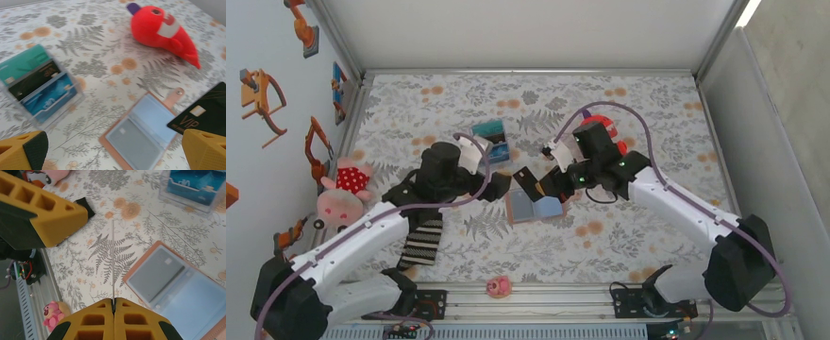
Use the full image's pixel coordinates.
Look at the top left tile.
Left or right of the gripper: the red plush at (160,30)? My answer: right.
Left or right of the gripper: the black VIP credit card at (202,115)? My answer: right.
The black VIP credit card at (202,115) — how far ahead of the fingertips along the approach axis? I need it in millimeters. Roughly 23 mm.
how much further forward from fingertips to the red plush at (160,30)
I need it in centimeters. Still 28.6 cm.
